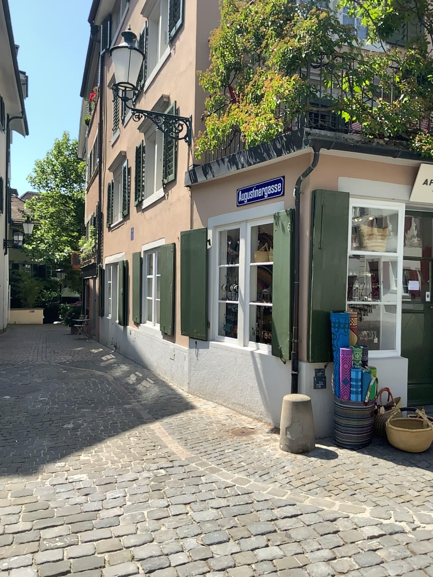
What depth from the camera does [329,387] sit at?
486 cm

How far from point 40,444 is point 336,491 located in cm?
281

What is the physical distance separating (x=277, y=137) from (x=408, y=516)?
361cm

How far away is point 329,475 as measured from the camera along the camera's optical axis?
385cm

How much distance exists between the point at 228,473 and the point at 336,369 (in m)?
1.55

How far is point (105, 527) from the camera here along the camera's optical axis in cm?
311

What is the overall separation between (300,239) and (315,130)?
1081 millimetres

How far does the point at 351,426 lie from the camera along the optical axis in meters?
4.52

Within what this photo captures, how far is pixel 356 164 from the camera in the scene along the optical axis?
4840 mm

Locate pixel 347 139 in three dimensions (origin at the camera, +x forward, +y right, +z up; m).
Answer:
(4.76, 1.28, 1.45)

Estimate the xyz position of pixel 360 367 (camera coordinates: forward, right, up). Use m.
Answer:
(4.51, 1.34, -0.75)

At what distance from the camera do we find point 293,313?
189 inches

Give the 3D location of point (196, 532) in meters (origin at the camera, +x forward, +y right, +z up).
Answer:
(3.03, -0.13, -1.54)

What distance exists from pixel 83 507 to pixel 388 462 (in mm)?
2514

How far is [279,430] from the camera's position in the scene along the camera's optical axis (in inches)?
178

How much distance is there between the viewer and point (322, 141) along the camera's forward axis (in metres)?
4.80

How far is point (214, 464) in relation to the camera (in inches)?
160
